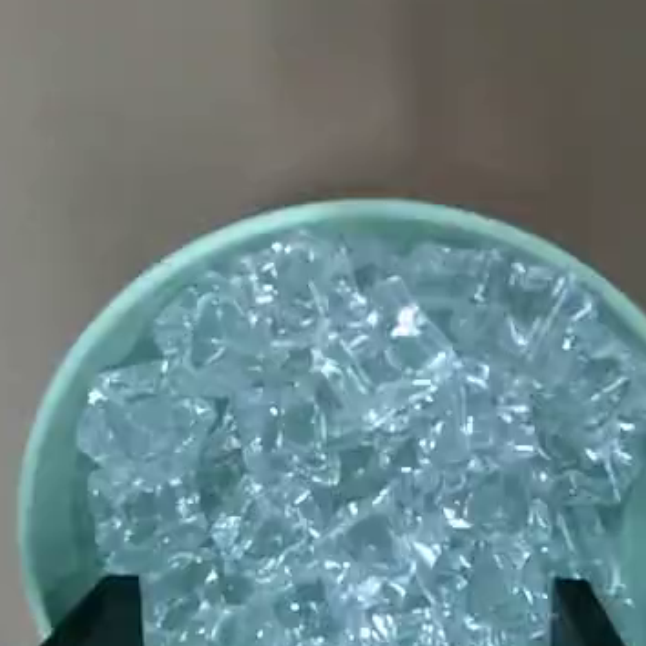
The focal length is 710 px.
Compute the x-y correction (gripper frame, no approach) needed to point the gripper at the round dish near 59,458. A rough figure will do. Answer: Translate 6 cm to the left and 3 cm up.
